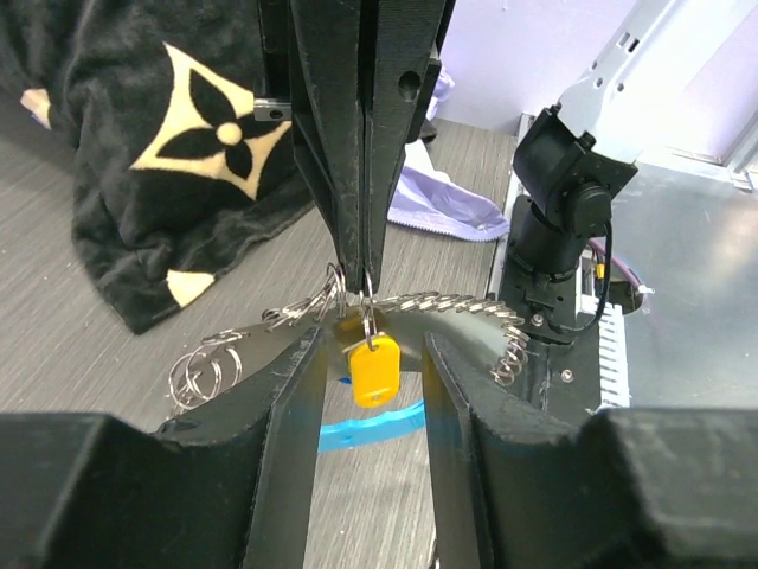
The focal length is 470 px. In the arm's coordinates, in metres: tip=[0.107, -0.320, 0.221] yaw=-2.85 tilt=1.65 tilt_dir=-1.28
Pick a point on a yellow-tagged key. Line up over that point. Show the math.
Yellow-tagged key: at (374, 370)
Where the gripper would land: (351, 533)
Offset right in the image ≈ 0.004 m
Offset up in the image ≈ 0.020 m
Image right, in the arm's axes = (cos(yaw), sin(yaw)) = (cos(-2.85), sin(-2.85)) = (-0.958, -0.287)
Image up, in the arm's axes = (-sin(yaw), cos(yaw)) = (0.287, -0.958)
Move = offset right · image right + offset up · image up = 0.004 · (-0.958, -0.287) + 0.020 · (0.287, -0.958) = (0.002, -0.020) m
Target = tip + move = (0.107, -0.320) + (0.002, -0.020) = (0.109, -0.340) m
Length of the move = √(0.002² + (-0.020)²) = 0.02010 m
Lined up already (within 0.02 m)? 0.02010 ≥ 0.02, so no
